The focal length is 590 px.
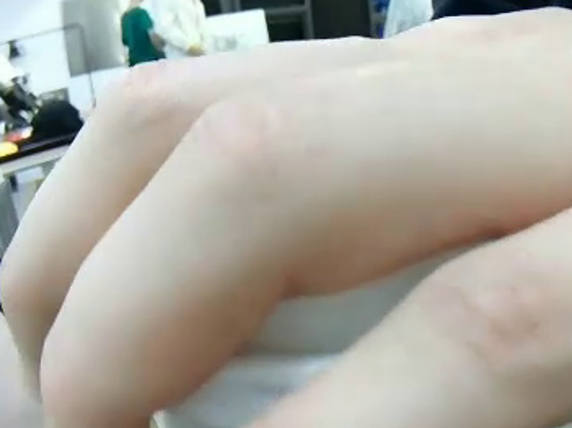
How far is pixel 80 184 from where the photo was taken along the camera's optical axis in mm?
90

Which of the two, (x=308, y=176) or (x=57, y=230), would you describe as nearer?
(x=308, y=176)

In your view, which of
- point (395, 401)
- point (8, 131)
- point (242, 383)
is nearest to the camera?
point (395, 401)

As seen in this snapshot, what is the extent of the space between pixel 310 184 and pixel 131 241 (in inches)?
0.93

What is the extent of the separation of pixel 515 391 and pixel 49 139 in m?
2.12

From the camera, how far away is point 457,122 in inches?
2.62

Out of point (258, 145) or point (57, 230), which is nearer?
point (258, 145)

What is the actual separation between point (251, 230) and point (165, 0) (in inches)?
168.16

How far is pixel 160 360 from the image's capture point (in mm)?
72

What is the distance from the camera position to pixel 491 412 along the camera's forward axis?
5.5cm

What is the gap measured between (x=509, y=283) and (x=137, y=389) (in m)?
0.05

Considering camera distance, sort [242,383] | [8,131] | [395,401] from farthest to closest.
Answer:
[8,131], [242,383], [395,401]

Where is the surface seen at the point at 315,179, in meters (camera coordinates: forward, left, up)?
(0.067, -0.003, 0.004)

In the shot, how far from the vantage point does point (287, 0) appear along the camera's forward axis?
6290 millimetres

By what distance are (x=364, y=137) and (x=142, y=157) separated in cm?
3.7

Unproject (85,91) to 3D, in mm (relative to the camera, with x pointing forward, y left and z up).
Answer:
(5966, 2121, 1304)

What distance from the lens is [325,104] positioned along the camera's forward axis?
70mm

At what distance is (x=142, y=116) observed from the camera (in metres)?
0.09

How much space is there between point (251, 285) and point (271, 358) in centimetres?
1.4

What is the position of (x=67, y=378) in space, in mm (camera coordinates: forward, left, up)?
(74, 30, -21)

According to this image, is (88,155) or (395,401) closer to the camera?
(395,401)

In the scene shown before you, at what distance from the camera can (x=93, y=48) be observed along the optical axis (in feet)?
19.35

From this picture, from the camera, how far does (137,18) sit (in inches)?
172.82
